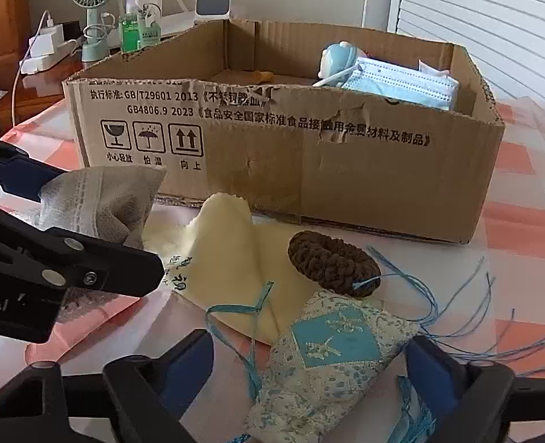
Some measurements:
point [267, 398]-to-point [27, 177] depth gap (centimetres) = 4.1
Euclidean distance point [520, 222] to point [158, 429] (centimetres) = 25.8
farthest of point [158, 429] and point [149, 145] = point [149, 145]
